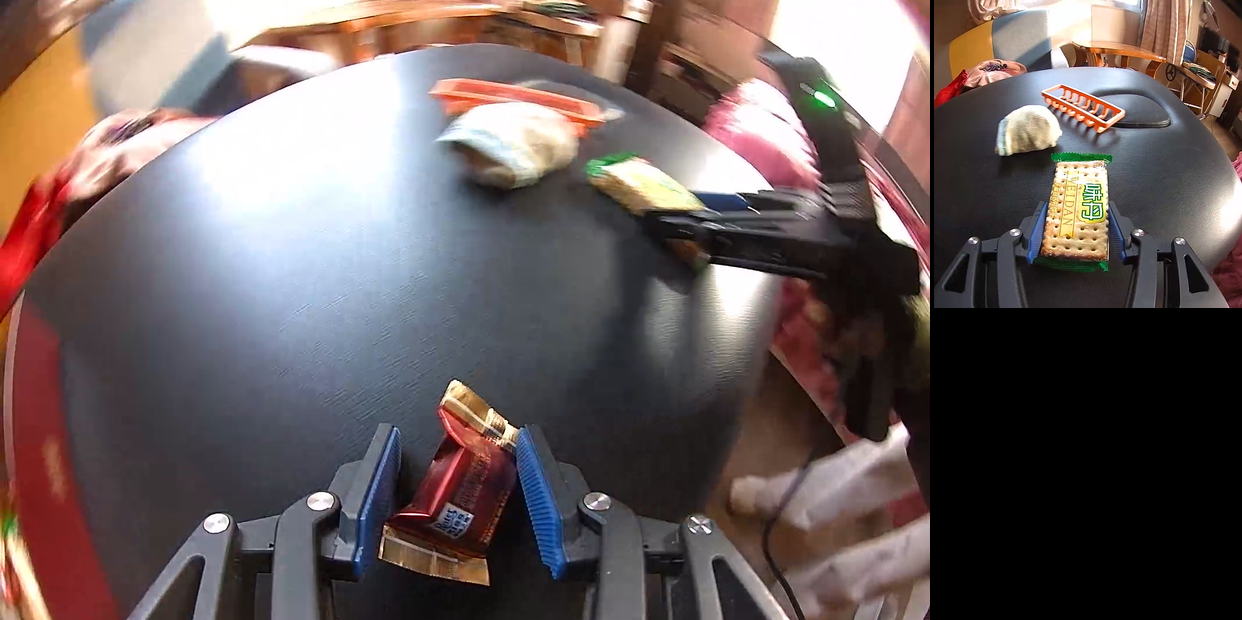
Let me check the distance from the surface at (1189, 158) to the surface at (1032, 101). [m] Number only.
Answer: 0.290
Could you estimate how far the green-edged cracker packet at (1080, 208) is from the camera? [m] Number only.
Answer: 0.103
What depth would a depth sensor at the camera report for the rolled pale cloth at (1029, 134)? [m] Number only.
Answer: 0.149
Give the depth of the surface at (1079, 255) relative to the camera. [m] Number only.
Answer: 0.078
